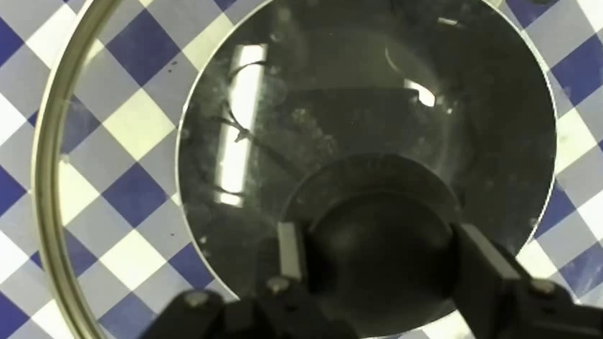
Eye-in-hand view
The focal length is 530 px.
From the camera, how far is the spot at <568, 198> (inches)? Approximately 19 inches.
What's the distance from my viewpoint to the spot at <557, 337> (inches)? Approximately 4 inches.
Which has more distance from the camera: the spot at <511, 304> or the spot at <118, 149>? The spot at <118, 149>.
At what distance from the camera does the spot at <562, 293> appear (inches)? Approximately 5 inches.
